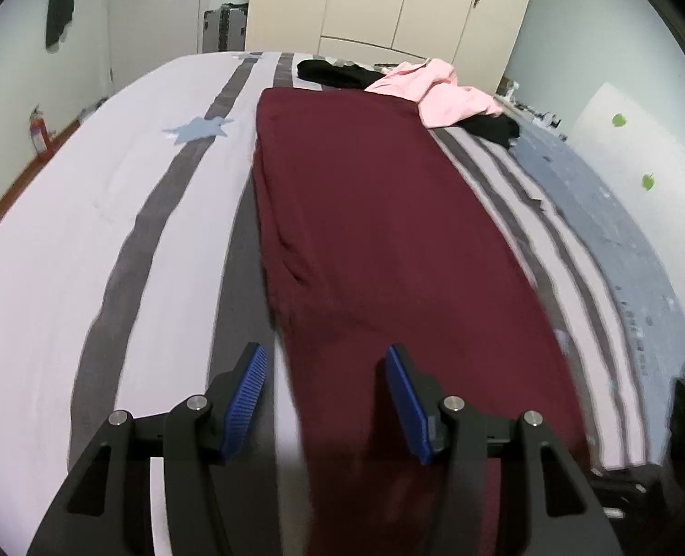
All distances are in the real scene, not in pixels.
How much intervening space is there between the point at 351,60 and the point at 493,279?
1.549 m

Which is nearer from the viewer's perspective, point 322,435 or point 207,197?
point 322,435

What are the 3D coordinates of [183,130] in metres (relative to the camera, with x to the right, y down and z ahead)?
(-0.219, -0.206, 0.309)

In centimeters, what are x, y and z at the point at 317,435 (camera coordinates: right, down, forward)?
(-1.2, 8.3, 13.1)

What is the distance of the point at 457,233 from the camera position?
256 mm

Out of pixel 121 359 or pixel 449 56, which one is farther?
pixel 449 56

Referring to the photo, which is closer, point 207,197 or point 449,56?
point 207,197

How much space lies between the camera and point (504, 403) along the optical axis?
160mm

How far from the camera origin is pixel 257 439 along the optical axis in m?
0.133

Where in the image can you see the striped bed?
(59,267)

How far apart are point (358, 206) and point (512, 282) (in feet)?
0.530

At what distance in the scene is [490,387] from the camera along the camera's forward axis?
0.547 ft

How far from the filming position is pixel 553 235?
0.335 m

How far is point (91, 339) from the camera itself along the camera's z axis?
0.136 m

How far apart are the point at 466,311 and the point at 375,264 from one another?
7.9 cm

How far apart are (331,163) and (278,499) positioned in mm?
293

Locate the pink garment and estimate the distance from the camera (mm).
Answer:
(444, 93), 494 mm

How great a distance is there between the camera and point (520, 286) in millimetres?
231

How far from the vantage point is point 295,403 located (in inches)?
5.84
